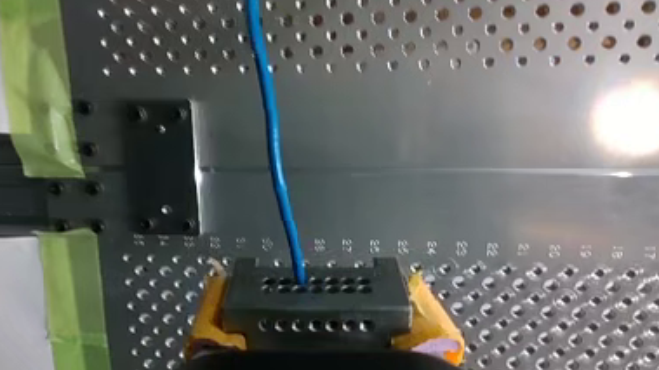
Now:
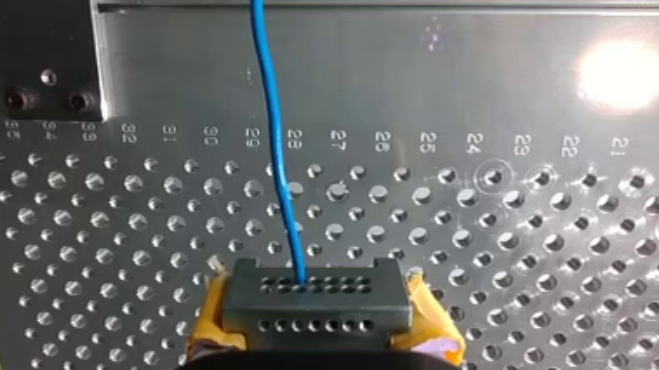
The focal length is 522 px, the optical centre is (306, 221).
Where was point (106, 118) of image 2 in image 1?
[202, 233]
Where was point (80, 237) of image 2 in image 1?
[178, 307]
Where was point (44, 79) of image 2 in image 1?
[163, 210]
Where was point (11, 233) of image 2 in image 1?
[131, 306]
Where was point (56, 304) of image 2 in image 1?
[158, 353]
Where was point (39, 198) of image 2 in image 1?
[152, 283]
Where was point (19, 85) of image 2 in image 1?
[147, 214]
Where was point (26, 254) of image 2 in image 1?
[140, 319]
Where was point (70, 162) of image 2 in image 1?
[175, 259]
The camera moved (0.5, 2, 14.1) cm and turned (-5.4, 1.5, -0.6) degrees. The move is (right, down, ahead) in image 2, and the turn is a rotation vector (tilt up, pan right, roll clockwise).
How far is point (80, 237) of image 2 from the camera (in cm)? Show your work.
Same point in image 1: (178, 307)
Lens distortion: small
With the camera's turn undone = (178, 307) rotated by (5.4, -1.5, 0.6) degrees = (164, 256)
Parallax in x = 164 − 80 = 84 px
Pixels from centre = 164 − 306 = -142 px
Depth = (focal length × move right − pixels from centre × move ahead) ÷ parallax = (522 × 0.5 − (-142) × 14.1) ÷ 84 = (261 − (-2002.2)) ÷ 84 = 2263.2 ÷ 84 = 26.9 cm
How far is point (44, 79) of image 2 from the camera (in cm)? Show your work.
Same point in image 1: (163, 210)
Lens distortion: small
With the camera's turn undone = (163, 210) rotated by (5.4, -1.5, 0.6) degrees = (148, 159)
Parallax in x = 148 − 44 = 104 px
Pixels from centre = 148 − 306 = -158 px
Depth = (focal length × move right − pixels from centre × move ahead) ÷ parallax = (522 × 0.5 − (-158) × 14.1) ÷ 104 = (261 − (-2227.8)) ÷ 104 = 2488.8 ÷ 104 = 23.9 cm
